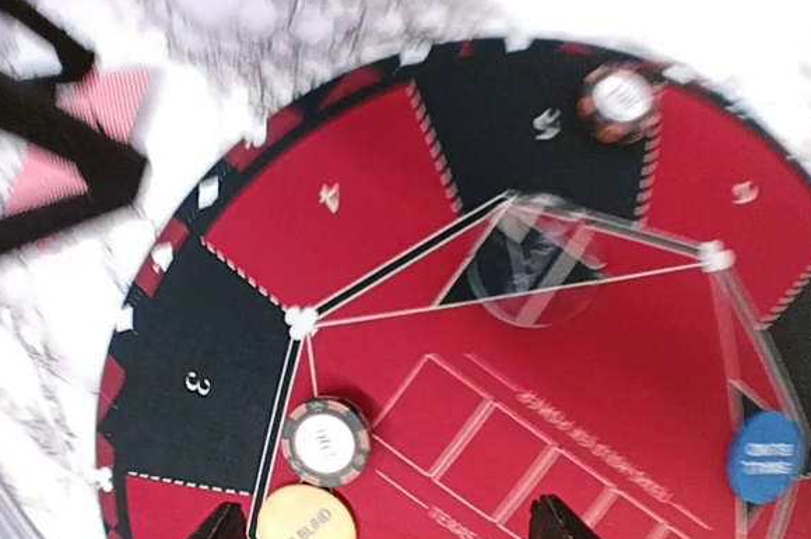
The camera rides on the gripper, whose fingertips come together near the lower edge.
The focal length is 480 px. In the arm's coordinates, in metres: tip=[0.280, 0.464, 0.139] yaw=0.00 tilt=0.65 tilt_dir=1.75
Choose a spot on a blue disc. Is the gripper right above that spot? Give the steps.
Blue disc: at (766, 453)
Spot straight below the gripper: (422, 445)
Error right in the image ~ 0.180 m
Error up in the image ~ -0.020 m
Image right, in the arm's axes = (cos(yaw), sin(yaw)) = (cos(0.00), sin(0.00)) = (1.000, 0.000)
Image up, in the arm's axes = (-sin(yaw), cos(yaw)) = (0.000, 1.000)
Move = error right * image right + error up * image up = 0.180 * (1.000, 0.000) + (-0.020) * (0.000, 1.000) = (0.180, -0.020) m
Target = tip + move = (0.280, 0.464) + (0.180, -0.020) = (0.460, 0.444) m
Length of the move = sqrt(0.180**2 + (-0.020)**2) = 0.181 m
Lined up (within 0.02 m)? 0.181 >= 0.02, so no
